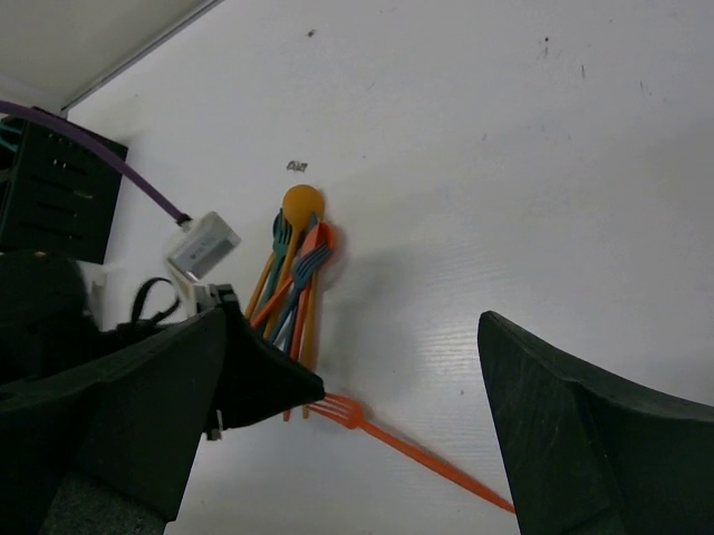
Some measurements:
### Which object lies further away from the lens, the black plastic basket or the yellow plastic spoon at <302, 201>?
the black plastic basket

